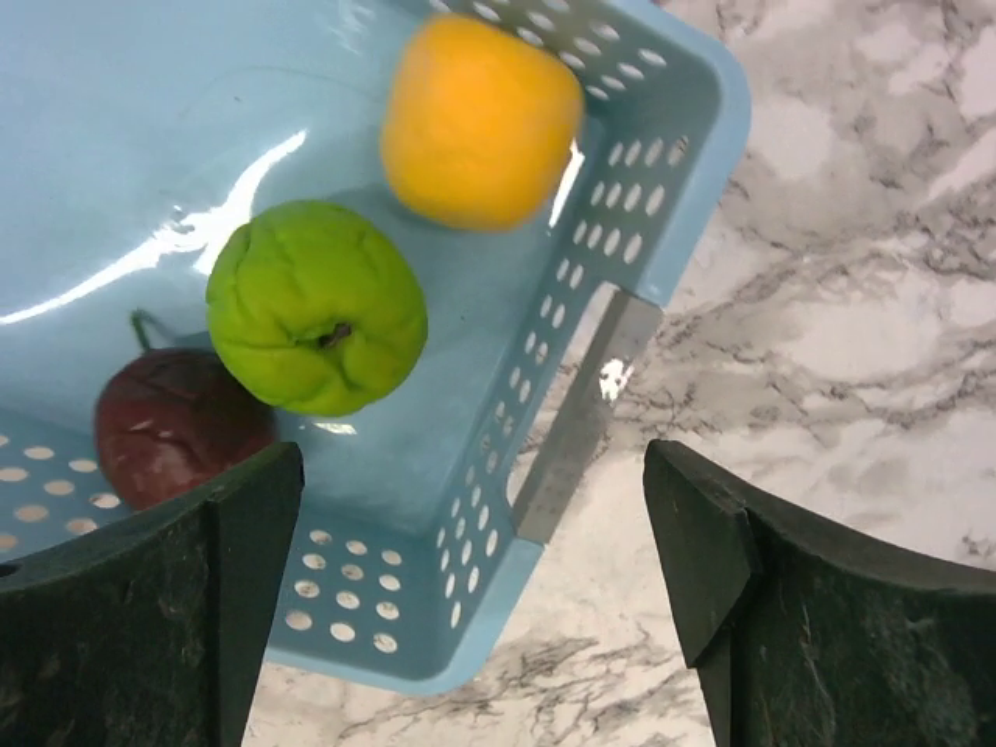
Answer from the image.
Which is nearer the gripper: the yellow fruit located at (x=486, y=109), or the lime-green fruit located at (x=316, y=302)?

lime-green fruit

